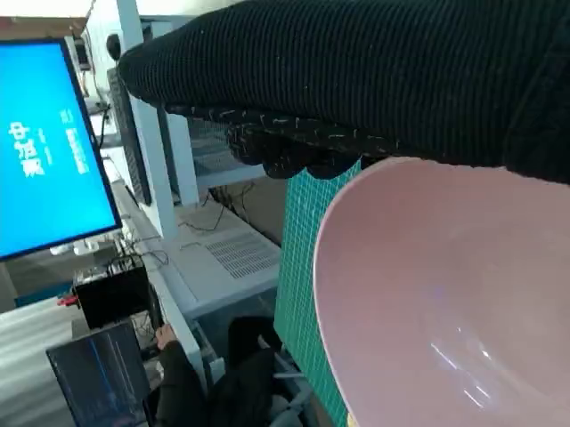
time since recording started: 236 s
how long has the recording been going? it's been going for 236 seconds.
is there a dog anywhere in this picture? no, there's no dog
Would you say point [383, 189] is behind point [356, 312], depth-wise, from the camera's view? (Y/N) N
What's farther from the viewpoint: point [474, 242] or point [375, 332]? Point [375, 332]
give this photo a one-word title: workspace
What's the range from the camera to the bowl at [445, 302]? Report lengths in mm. 192 millimetres
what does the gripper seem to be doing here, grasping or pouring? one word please grasping
